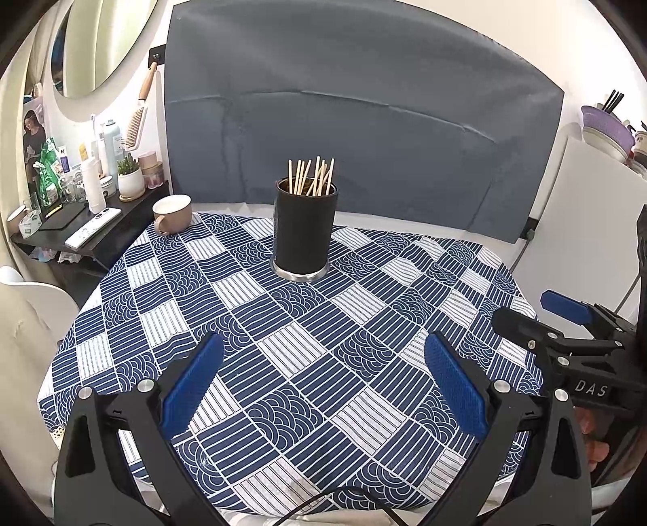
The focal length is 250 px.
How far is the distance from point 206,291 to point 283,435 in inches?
10.70

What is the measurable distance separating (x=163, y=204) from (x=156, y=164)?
6.55 inches

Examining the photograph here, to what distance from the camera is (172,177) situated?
60.5 centimetres

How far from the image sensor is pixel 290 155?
0.583 meters

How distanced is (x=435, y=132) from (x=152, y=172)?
770mm

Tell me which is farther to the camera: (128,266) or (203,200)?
(203,200)

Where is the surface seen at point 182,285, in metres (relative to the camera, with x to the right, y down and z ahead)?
(-0.257, 0.039, 0.406)

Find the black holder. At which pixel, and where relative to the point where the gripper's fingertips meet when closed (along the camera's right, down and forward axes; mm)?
(304, 231), offset (-29, -88, 269)

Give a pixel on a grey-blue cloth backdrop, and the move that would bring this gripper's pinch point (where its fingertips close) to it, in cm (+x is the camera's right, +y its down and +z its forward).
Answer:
[364,121], offset (10.1, -37.7, 39.3)

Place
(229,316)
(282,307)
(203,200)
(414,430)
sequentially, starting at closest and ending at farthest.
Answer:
1. (414,430)
2. (229,316)
3. (282,307)
4. (203,200)

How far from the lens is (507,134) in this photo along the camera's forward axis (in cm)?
49.5

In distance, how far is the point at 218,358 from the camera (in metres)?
0.102

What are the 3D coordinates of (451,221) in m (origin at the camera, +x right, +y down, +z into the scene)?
(0.397, -0.130, 0.688)

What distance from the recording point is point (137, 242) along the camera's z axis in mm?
474

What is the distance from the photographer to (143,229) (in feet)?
1.732

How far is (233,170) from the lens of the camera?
0.604 meters

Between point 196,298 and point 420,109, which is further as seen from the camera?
point 420,109

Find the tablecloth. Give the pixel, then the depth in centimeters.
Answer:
[283, 364], 31.9 centimeters

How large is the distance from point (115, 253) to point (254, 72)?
531 millimetres

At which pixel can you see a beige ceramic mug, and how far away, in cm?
(173, 213), 47.6 cm

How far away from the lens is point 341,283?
465mm
